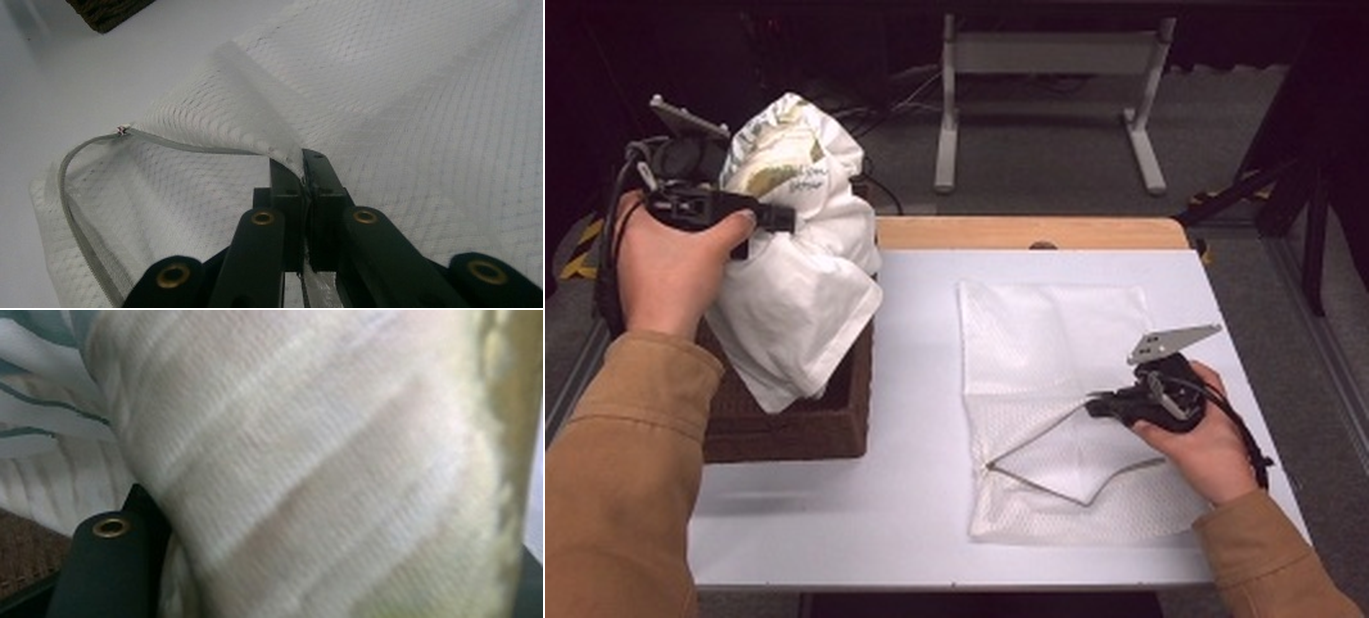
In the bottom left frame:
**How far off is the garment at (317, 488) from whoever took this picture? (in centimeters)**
5.9cm

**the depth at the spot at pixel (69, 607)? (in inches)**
2.4in

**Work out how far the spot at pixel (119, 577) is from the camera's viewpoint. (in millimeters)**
68mm

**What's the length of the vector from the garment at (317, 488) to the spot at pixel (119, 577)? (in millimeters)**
36mm

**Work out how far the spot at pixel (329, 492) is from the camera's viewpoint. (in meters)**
0.059m

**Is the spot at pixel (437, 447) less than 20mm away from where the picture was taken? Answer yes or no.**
no

